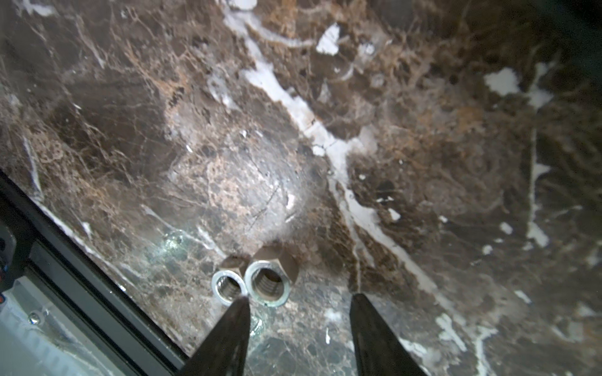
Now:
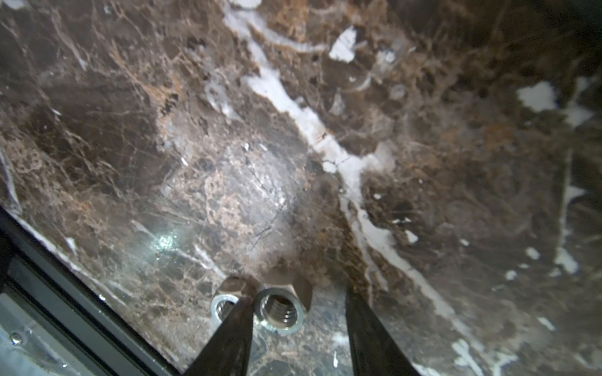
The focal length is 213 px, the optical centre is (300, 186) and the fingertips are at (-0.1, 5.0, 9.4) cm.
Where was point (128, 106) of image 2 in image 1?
[140, 99]
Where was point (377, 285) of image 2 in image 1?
[364, 261]
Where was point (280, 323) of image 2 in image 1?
[269, 296]
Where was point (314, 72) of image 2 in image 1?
[303, 64]
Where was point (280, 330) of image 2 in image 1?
[272, 305]
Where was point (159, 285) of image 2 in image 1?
[165, 266]
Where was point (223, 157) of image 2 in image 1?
[223, 144]
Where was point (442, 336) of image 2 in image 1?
[427, 311]
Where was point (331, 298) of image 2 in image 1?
[322, 275]
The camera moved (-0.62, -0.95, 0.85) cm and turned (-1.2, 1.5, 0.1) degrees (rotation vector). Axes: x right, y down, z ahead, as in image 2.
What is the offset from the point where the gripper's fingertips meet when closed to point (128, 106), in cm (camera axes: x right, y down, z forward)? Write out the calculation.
Same point in image 1: (140, 99)
Lens distortion: small, but non-square pixels can throw off triangulation
Depth by eye ≈ 9.7 cm
Right of the camera ≈ -7.9 cm
Down from the camera ≈ -3.5 cm
Offset = (right, down, depth) - fingertips = (-7.9, -3.5, 9.7) - (-0.1, 5.0, 9.4) = (-7.8, -8.5, 0.3) cm
Is that point where the fingertips would close? no
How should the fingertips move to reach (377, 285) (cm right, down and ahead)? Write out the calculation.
Same point in image 1: (364, 261)
Lens distortion: small
Without the rotation = (364, 261) rotated by (1.2, -1.5, -0.1) degrees = (358, 255)
Shift in y = 255 - 285 = -30 px
Pixels from centre = 255 - 186 = 69 px
Depth = (focal length * move down - pixels from centre * move ahead) / shift = (213 * (-0.95) - 69 * 0.85) / (-30) = (-202.35 - 58.65) / (-30) = -261 / (-30) = 8.7 cm
Right of the camera ≈ 3.2 cm
Down from the camera ≈ 3.8 cm
Offset = (right, down, depth) - fingertips = (3.2, 3.8, 8.7) - (-0.1, 5.0, 9.4) = (3.3, -1.2, -0.7) cm
Is that point where the fingertips would close? maybe
